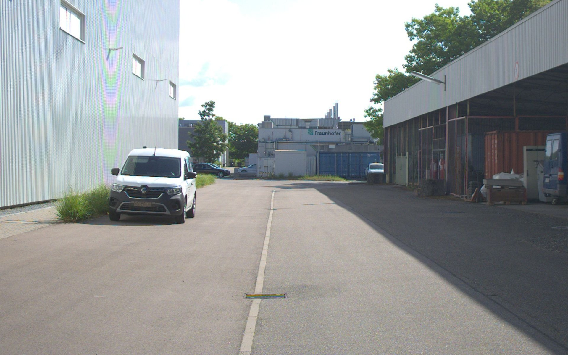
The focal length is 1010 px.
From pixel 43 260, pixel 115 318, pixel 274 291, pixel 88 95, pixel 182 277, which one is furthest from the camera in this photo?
pixel 88 95

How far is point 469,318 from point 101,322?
354cm

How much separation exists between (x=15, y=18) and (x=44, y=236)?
9.23 meters

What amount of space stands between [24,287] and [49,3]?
19285 mm

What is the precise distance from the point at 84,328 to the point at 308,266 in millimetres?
6381

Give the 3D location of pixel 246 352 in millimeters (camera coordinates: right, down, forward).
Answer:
(-294, 1487, 8483)

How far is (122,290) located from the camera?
40.0 ft

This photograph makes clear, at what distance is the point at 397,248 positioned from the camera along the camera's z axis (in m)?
17.8

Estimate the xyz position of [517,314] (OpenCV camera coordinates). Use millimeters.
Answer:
(2335, 1390, 10059)

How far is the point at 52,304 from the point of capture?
1074cm

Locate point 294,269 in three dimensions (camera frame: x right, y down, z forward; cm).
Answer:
(18, 140, 1506)

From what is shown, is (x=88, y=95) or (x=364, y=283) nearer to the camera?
(x=364, y=283)

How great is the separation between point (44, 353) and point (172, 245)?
408 inches

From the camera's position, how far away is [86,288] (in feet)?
39.6

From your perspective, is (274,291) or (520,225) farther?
(520,225)

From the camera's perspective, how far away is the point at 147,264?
1508 centimetres

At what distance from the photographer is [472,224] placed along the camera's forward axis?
2410cm

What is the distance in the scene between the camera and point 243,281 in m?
13.5

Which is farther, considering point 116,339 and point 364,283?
point 364,283

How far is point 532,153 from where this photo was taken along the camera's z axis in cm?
3742

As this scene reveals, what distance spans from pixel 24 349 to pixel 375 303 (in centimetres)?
434

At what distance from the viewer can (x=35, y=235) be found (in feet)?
62.6

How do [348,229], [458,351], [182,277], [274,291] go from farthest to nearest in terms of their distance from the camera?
[348,229], [182,277], [274,291], [458,351]
